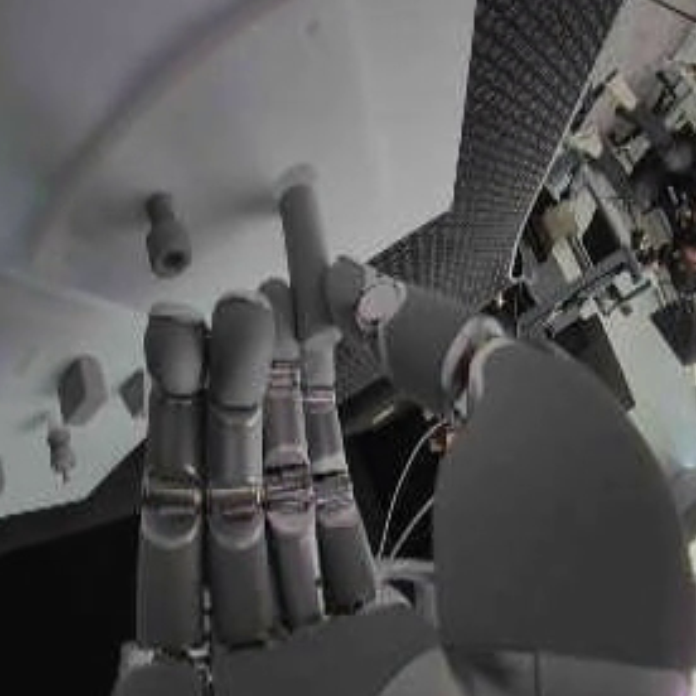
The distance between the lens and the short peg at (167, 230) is 93 millimeters.
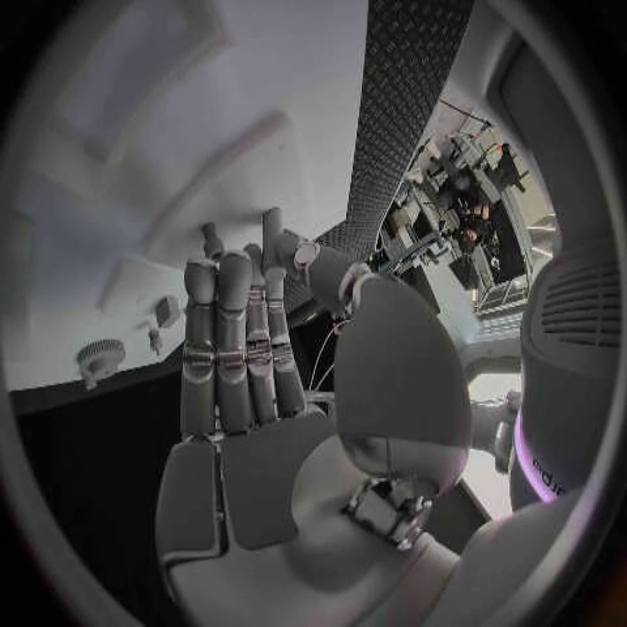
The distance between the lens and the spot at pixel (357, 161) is 136 millimeters.
